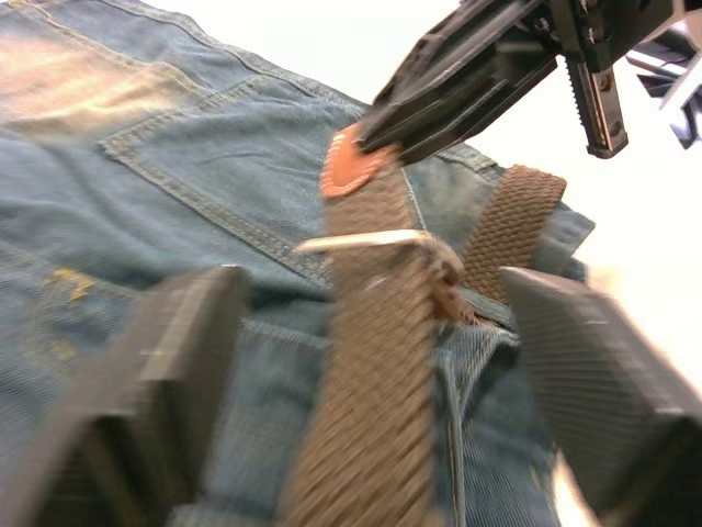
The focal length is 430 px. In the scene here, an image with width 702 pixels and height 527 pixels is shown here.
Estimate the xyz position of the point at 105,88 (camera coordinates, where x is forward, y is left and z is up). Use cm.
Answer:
(28.8, 16.3, 11.8)

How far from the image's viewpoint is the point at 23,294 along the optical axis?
0.183 metres

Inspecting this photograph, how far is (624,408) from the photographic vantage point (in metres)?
0.061

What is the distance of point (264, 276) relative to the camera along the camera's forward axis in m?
0.212

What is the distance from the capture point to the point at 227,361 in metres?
0.086

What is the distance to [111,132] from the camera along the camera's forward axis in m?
0.256

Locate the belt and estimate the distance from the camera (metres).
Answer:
(366,416), 0.104 metres

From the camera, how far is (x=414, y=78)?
14.4cm

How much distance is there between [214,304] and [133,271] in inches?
5.47

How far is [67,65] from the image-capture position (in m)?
0.305

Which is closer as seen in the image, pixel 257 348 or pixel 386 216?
pixel 386 216

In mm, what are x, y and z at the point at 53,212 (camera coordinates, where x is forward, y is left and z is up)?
(210, 145, 26)

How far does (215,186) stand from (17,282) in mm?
101

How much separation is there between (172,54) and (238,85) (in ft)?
0.202

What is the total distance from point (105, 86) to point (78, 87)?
0.017 meters

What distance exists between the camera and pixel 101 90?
11.24 inches

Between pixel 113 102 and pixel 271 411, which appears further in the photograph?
pixel 113 102

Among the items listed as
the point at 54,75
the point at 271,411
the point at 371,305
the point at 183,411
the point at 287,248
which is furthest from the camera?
the point at 54,75

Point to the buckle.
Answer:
(377,242)
